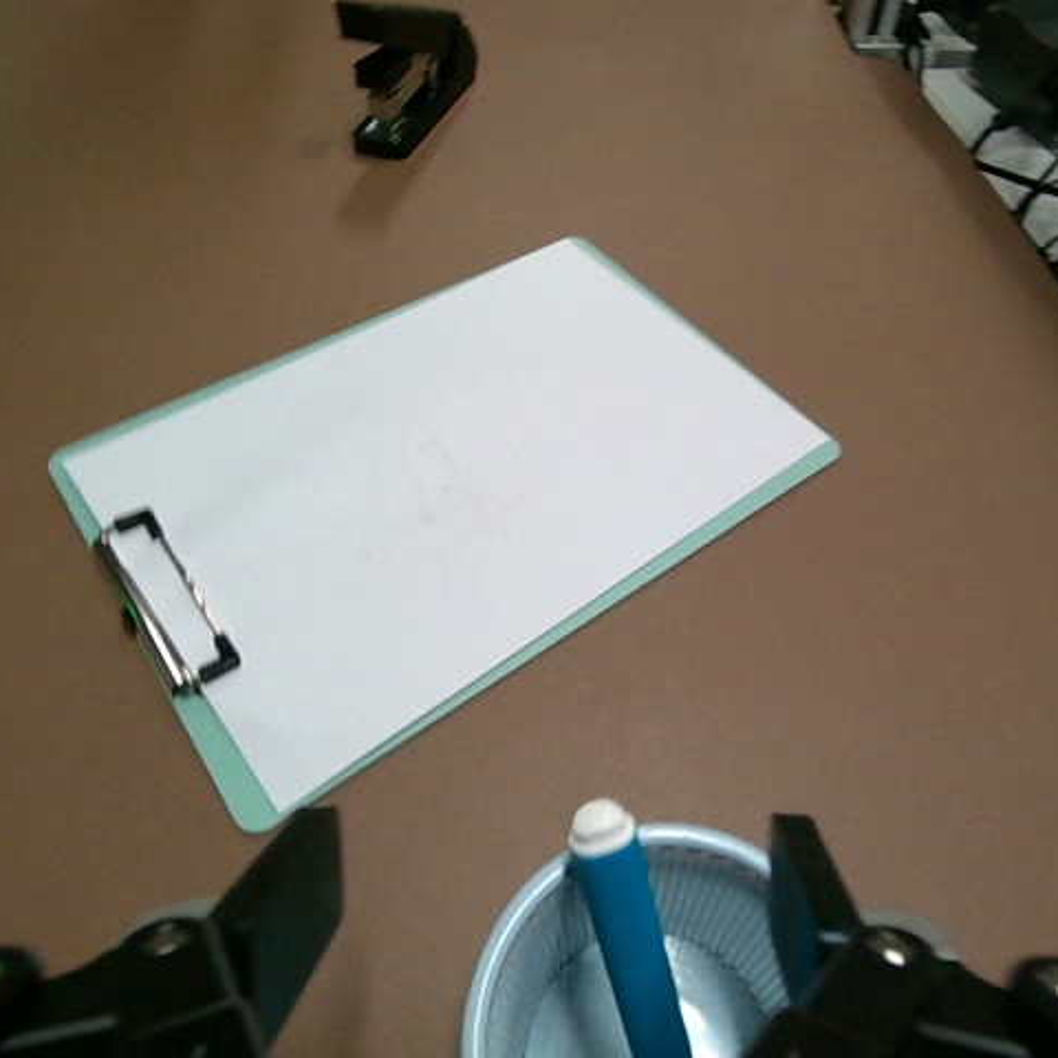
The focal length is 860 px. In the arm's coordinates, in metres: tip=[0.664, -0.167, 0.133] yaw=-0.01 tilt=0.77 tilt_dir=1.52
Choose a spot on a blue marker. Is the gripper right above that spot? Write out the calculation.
Blue marker: pixel (605, 849)
Where the gripper would land: (565, 902)
Gap right in the image ≈ 0.008 m
Gap up in the image ≈ 0.005 m
Image right, in the arm's axes = (cos(yaw), sin(yaw)) = (cos(-0.01), sin(-0.01)) = (1.000, -0.010)
Image up, in the arm's axes = (-sin(yaw), cos(yaw)) = (0.010, 1.000)
Move = gap right × image right + gap up × image up = 0.008 × (1.000, -0.010) + 0.005 × (0.010, 1.000) = (0.008, 0.005) m
Target = tip + move = (0.664, -0.167) + (0.008, 0.005) = (0.672, -0.162) m
Distance to move = √(0.008² + 0.005²) = 0.009 m
Lined up (within 0.02 m)? 0.009 < 0.02, so yes
